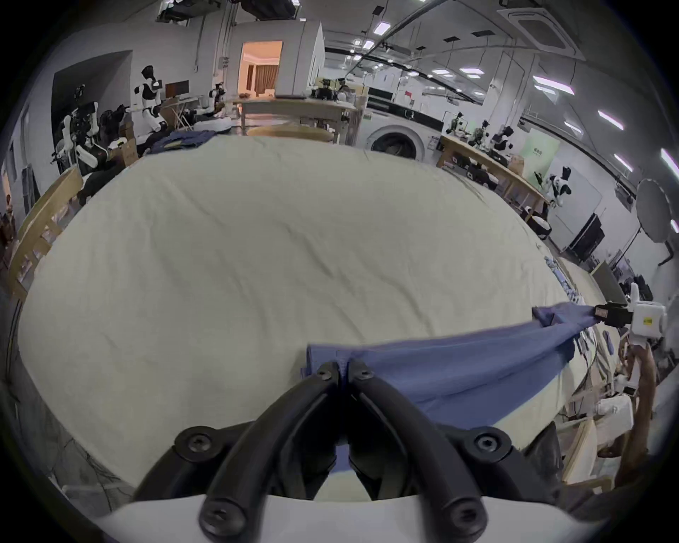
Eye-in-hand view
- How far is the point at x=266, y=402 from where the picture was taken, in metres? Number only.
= 0.161
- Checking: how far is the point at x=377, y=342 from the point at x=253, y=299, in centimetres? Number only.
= 15.9
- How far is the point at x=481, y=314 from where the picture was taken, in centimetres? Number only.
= 29.0
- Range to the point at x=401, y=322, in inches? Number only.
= 10.0
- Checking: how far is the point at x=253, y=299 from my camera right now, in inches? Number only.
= 9.1
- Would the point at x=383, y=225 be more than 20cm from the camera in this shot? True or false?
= True.
